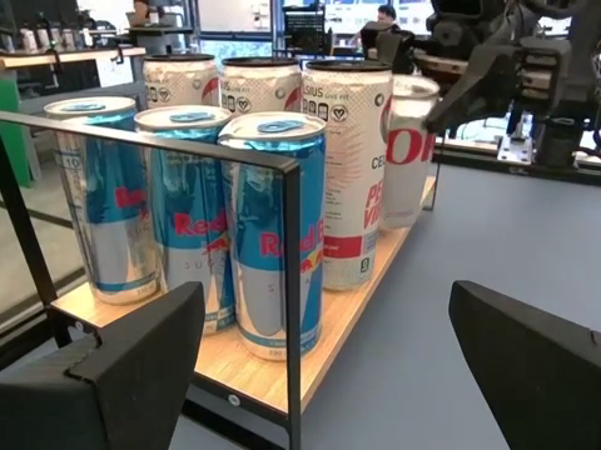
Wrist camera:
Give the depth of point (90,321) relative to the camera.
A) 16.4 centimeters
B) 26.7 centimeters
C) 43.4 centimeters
B) 26.7 centimeters

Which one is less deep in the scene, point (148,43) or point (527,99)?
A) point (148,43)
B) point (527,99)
B) point (527,99)

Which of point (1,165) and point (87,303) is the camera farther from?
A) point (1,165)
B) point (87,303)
B) point (87,303)

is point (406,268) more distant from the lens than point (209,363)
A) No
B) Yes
B) Yes

